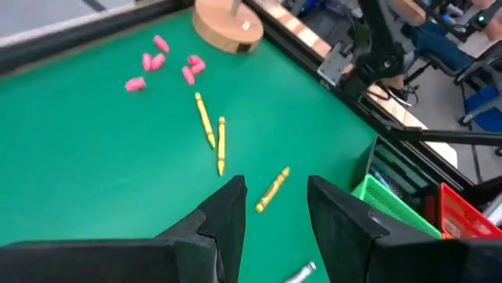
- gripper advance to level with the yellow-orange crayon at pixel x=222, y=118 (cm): 28.2
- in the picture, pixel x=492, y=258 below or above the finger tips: below
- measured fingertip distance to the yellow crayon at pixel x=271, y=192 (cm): 25.5
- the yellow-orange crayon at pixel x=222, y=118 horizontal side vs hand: left
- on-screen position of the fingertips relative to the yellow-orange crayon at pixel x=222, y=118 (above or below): below
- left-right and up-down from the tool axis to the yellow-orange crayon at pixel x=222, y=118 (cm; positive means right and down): -5.8, 4.1
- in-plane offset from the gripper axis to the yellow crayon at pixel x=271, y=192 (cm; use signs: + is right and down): 1.4, 13.2
